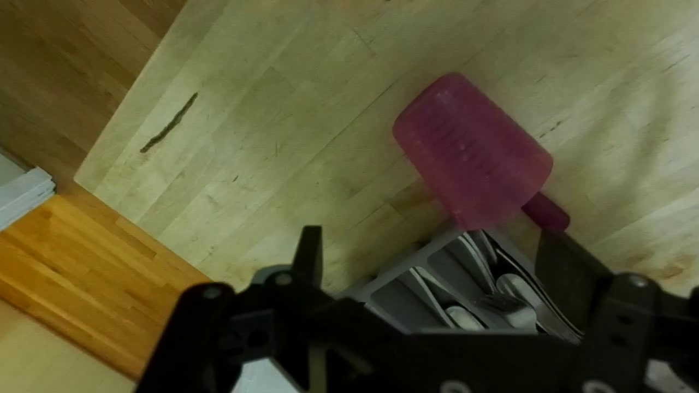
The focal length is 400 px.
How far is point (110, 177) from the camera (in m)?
0.365
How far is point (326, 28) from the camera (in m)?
0.270
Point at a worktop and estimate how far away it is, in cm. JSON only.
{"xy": [262, 142], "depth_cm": 32.4}
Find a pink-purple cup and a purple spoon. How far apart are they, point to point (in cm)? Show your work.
Pink-purple cup: at (473, 152), depth ≈ 23.4 cm
Purple spoon: at (546, 213), depth ≈ 31.2 cm
Difference across the image ≈ 8.9 cm
Depth difference = 31.2 − 23.4 = 7.8 cm
Distance = √(difference across the image² + depth difference²) = √(8.9² + 7.8²) = 11.8 cm
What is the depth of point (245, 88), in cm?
30.1
